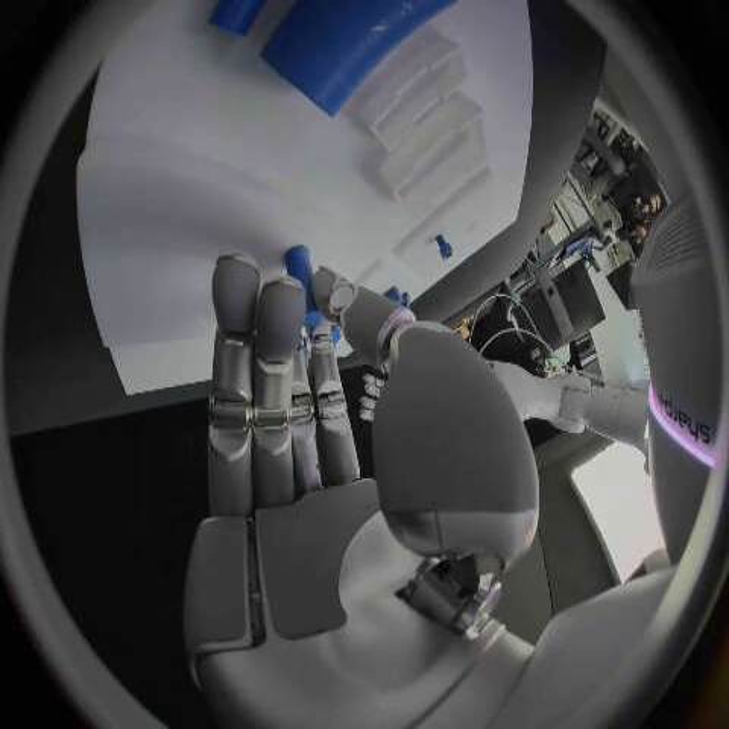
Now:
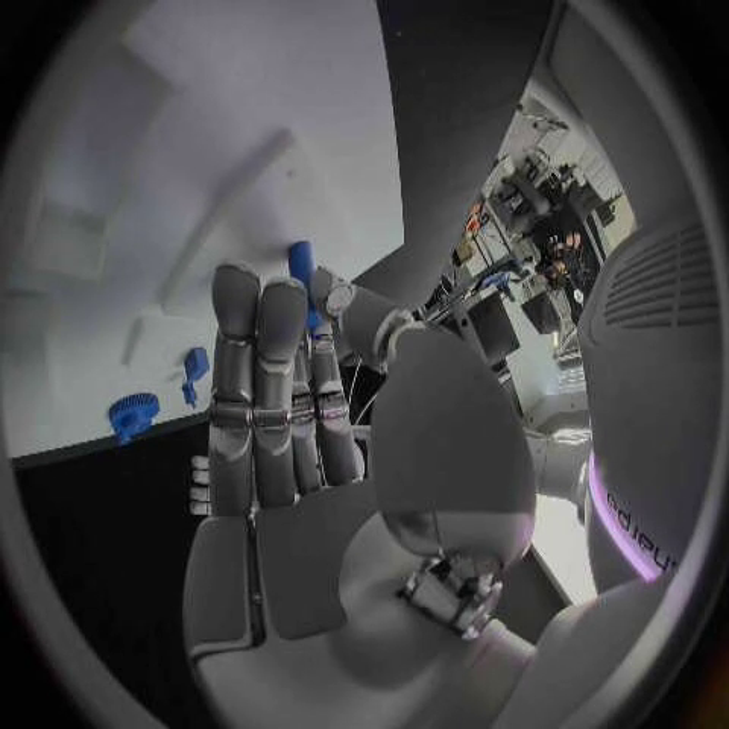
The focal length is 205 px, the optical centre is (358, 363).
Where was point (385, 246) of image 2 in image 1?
[504, 225]
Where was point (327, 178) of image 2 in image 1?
[493, 190]
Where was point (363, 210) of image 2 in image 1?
[501, 204]
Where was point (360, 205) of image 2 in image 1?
[501, 202]
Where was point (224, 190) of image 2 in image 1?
[457, 194]
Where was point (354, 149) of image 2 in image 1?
[506, 176]
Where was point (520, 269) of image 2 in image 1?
[602, 236]
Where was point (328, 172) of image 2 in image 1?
[494, 187]
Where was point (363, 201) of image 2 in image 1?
[503, 200]
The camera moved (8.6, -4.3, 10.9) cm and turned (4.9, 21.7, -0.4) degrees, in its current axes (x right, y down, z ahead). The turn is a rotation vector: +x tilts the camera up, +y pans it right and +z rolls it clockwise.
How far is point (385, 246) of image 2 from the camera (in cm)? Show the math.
Same point in image 1: (504, 225)
Lens distortion: too large to triangulate
Depth ~ 19.6 cm
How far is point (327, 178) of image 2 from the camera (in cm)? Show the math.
Same point in image 1: (493, 190)
Lens distortion: too large to triangulate
Depth ~ 9.4 cm
